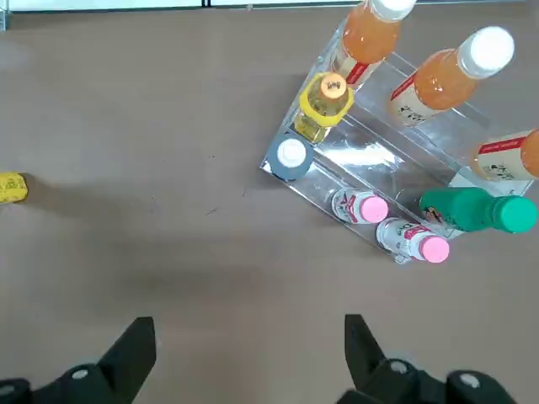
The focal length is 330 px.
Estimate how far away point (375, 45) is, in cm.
34.9
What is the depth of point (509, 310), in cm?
67.4
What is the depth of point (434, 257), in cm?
47.4
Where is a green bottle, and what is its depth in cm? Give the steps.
Pixel: (466, 209)
Edges: (477, 230), (478, 188)
Size in pixels = sqrt((478 - 477)**2 + (230 - 188)**2) = 42 px
Physical size ~ 5.8 cm
Depth = focal length * physical size / size in pixels = 330 * 5.8 / 42 = 45.6 cm
